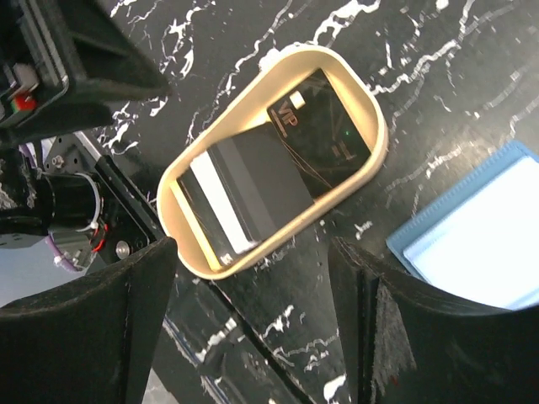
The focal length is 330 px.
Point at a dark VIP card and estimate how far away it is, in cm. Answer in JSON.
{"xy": [326, 146], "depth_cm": 24.5}
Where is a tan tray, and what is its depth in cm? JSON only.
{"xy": [246, 113], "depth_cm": 26.1}
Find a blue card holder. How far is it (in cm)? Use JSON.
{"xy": [514, 151], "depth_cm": 20.3}
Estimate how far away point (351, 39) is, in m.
0.25
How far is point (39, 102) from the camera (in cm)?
14.7
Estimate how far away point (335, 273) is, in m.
0.14
